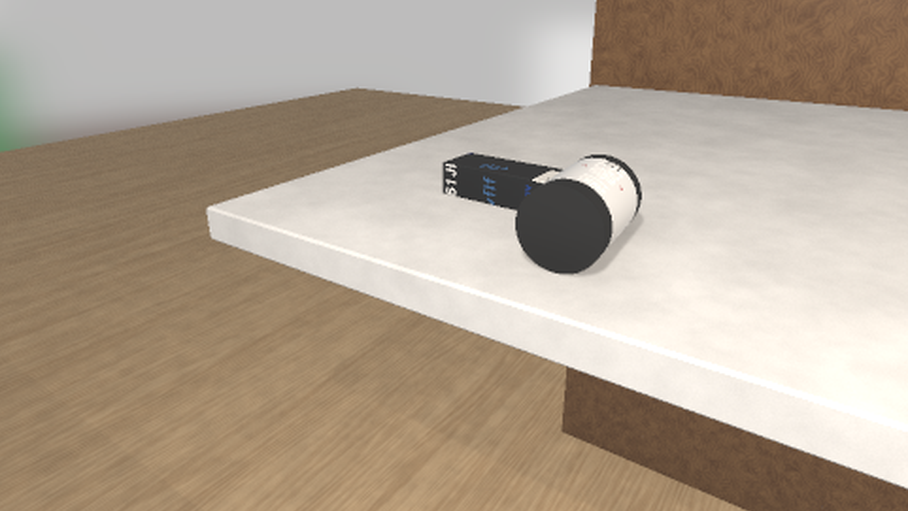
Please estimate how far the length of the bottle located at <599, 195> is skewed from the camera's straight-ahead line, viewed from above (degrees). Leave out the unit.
31
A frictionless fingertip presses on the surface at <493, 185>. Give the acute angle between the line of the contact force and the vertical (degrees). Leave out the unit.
90
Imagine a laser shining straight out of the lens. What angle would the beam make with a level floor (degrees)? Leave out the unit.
24
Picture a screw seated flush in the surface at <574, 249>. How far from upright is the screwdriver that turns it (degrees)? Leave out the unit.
90
